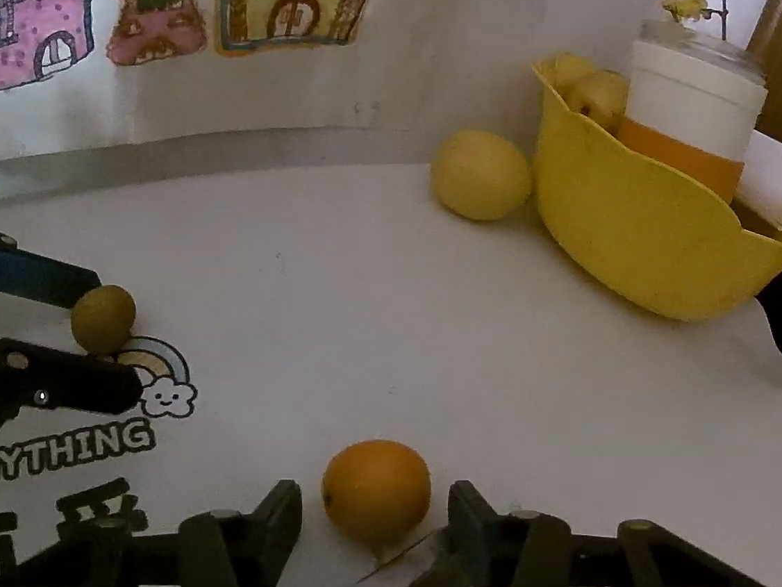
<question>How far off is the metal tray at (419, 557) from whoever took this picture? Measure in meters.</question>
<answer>approximately 0.163 meters</answer>
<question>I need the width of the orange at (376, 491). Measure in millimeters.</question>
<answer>approximately 35 millimeters</answer>
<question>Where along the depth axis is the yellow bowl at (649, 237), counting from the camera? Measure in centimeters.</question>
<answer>approximately 23.8 centimeters</answer>
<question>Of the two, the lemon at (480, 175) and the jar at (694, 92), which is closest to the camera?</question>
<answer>the jar</answer>
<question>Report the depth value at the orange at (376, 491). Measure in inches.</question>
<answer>approximately 6.1 inches</answer>
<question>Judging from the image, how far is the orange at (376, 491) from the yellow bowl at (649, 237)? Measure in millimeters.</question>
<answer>approximately 195 millimeters</answer>
